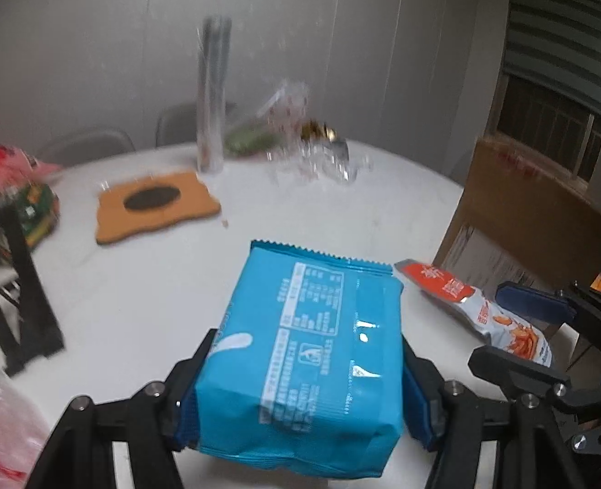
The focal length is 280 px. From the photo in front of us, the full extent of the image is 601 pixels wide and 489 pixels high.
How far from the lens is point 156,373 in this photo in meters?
0.184

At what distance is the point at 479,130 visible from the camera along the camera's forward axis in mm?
1624

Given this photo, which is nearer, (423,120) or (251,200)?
(251,200)

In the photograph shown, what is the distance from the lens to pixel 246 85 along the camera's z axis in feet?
3.371

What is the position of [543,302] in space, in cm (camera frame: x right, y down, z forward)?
(15.4, 3.5, 12.5)

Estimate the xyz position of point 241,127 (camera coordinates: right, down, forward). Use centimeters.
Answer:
(-12.0, -24.2, 53.4)

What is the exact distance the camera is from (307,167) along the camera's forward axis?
1.836 feet

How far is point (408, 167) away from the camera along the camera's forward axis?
28.35 inches

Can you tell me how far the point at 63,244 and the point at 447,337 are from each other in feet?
1.623

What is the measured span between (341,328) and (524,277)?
20.8cm

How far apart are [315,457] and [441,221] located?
1.562 feet

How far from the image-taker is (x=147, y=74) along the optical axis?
0.794 m

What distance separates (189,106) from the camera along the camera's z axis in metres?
0.883

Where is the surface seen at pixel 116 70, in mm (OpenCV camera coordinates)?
(-675, -649, 714)

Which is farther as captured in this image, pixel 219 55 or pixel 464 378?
pixel 219 55

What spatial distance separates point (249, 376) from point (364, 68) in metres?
1.527

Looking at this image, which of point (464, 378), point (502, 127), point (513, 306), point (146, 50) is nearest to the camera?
point (513, 306)

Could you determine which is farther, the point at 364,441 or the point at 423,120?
the point at 423,120

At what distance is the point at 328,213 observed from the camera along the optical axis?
0.425 metres

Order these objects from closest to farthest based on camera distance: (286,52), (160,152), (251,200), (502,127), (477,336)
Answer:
1. (477,336)
2. (251,200)
3. (160,152)
4. (286,52)
5. (502,127)

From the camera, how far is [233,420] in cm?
7.2

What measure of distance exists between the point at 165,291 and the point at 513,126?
2.222 meters

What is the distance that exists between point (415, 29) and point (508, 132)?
987mm
